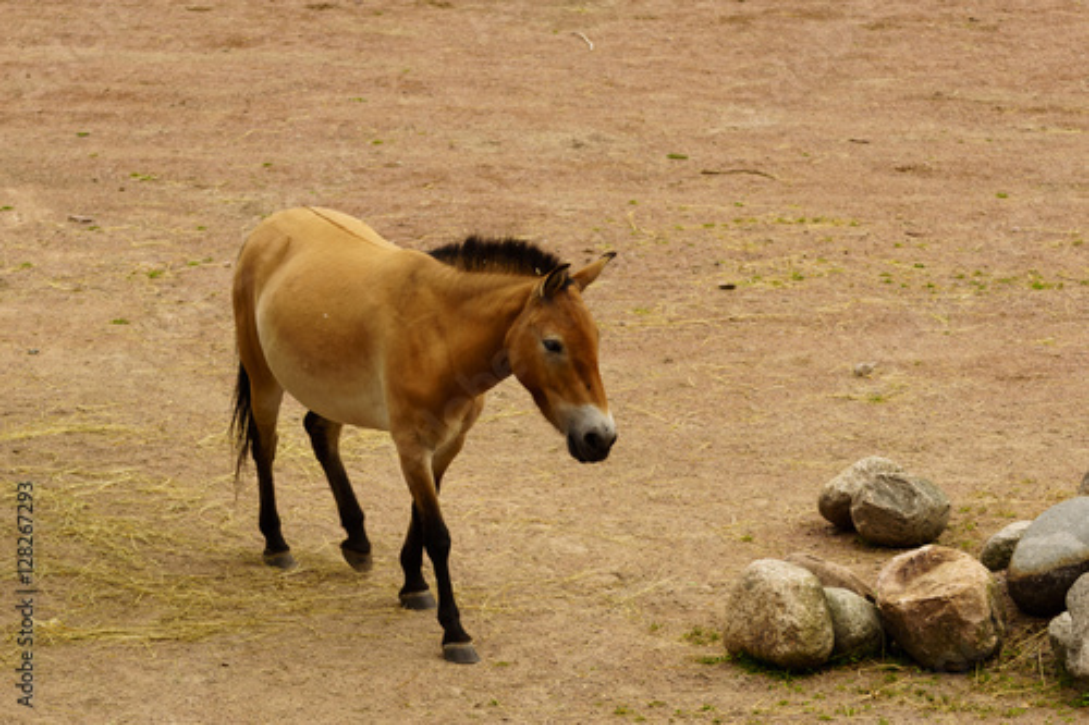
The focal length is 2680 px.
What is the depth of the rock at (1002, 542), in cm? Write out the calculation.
Edge pixels: (1021, 520), (993, 571)
Actual span ≈ 27.7 cm
Span in the image = √((1021 − 993)² + (571 − 520)²) = 58 px
Distance = focal length × actual span ÷ span in the image = 2680 × 27.7 ÷ 58 = 1279.9 cm
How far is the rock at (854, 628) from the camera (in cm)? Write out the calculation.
Edge pixels: (837, 587), (849, 660)
Actual span ≈ 31.7 cm
Span in the image = √((849 − 837)² + (660 − 587)²) = 74 px
Distance = focal length × actual span ÷ span in the image = 2680 × 31.7 ÷ 74 = 1148.1 cm
